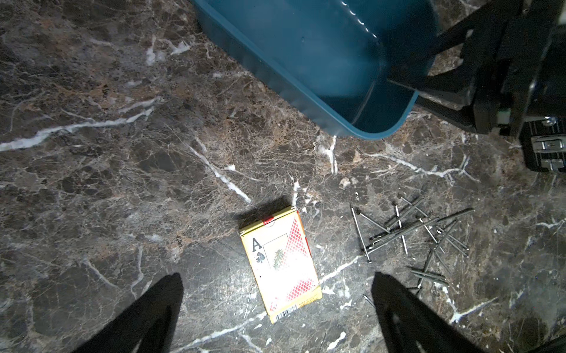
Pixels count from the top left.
| nearer to lens (point (383, 40) / point (52, 235)) | Point (52, 235) |
| closest to lens, point (124, 236) or point (129, 317) | Point (129, 317) |
| point (446, 176) depth (from camera) | 30.5 centimetres |
| point (262, 133) depth estimate | 22.6 centimetres |
| depth at point (85, 320) | 18.4 centimetres |
